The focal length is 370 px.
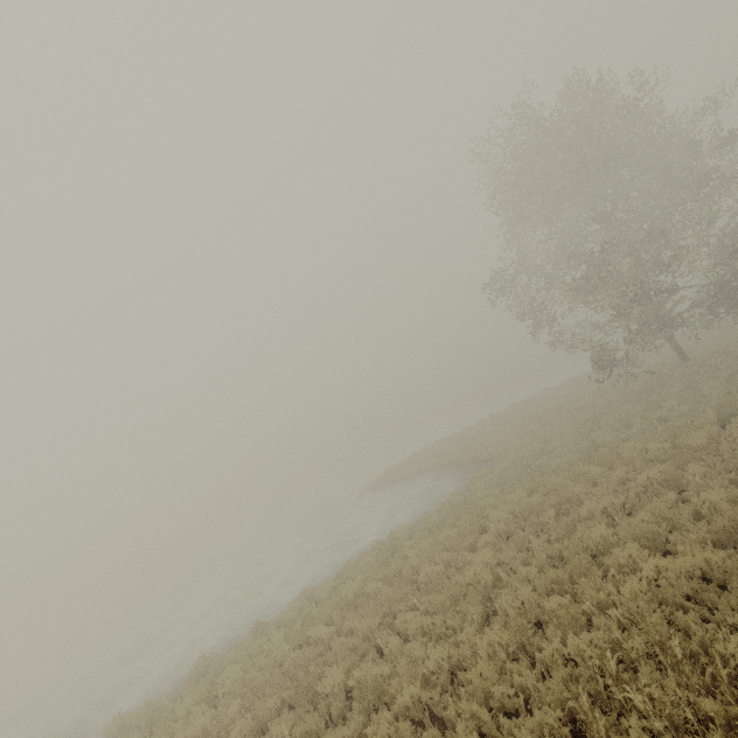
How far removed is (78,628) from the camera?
98.7 ft

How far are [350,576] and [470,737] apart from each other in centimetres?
854

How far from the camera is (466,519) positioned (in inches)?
496

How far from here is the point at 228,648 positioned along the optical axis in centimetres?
1294

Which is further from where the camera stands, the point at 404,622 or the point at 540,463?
the point at 540,463

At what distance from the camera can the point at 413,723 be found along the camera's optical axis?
640cm

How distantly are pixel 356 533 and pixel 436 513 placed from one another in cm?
665

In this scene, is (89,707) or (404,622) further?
(89,707)

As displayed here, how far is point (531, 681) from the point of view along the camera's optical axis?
5.40 meters

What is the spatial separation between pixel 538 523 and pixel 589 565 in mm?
3471

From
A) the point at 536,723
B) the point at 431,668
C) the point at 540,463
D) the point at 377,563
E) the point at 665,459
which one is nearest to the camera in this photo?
the point at 536,723

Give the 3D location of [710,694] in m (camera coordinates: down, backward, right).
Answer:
(4.02, -4.62, 4.22)

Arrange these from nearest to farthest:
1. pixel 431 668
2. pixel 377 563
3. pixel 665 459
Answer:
1. pixel 431 668
2. pixel 665 459
3. pixel 377 563

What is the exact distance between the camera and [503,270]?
2530cm

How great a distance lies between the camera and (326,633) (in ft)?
32.5

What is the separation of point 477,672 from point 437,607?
8.55ft

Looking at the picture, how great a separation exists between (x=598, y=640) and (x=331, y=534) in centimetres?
1865

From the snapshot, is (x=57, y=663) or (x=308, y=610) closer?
(x=308, y=610)

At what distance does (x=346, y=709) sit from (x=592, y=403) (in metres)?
22.4
